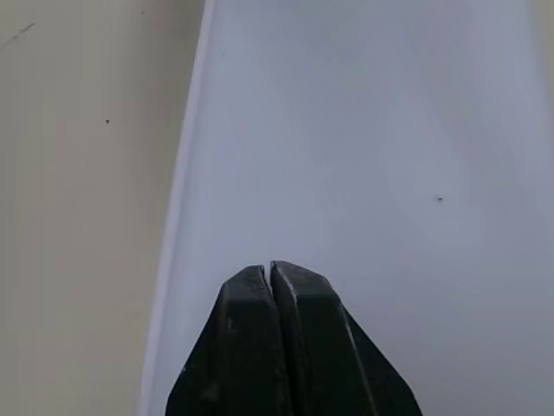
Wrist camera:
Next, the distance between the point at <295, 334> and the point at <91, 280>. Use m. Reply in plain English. Roughly 0.074 m.
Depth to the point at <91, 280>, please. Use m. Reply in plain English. It's 0.125 m away.
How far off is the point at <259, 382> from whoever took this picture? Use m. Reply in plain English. 0.063 m, roughly.
